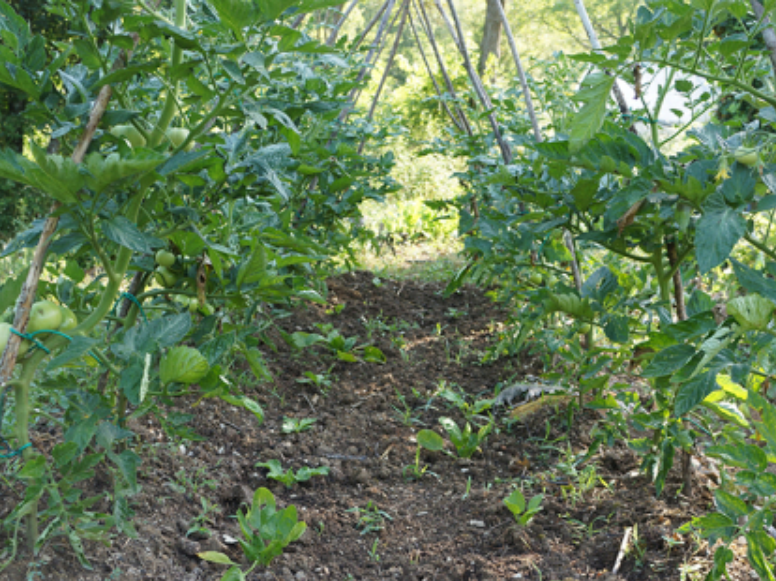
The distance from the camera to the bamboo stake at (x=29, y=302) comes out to 1.72 meters.
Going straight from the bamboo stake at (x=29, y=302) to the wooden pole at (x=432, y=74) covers 2.92 meters.
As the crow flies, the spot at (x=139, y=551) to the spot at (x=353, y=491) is 0.65 meters.
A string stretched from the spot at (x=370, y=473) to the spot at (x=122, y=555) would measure 0.78 meters.
